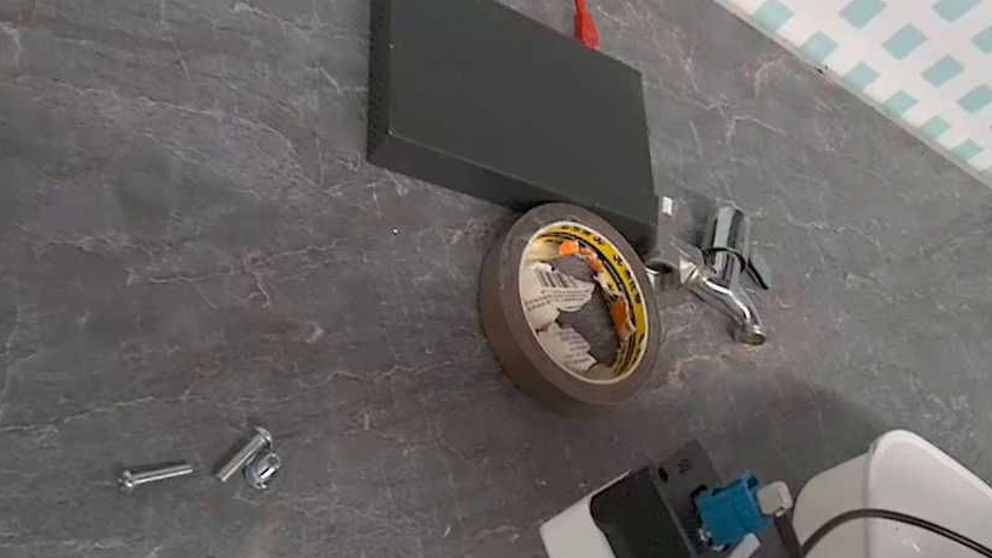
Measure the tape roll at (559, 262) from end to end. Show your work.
Physical size ≈ 9.8 cm
Edge pixels: (519, 218), (620, 404)
Apparent size = √((620 − 519)² + (404 − 218)²) = 212 px
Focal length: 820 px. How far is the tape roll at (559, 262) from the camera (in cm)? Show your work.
Depth = focal length × physical size ÷ apparent size = 820 × 9.8 ÷ 212 = 37.9 cm
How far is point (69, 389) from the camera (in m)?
0.272
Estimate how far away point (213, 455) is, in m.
0.293
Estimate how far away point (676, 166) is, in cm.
51.5
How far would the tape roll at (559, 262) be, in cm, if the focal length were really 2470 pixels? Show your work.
Depth = focal length × physical size ÷ apparent size = 2470 × 9.8 ÷ 212 = 114.2 cm
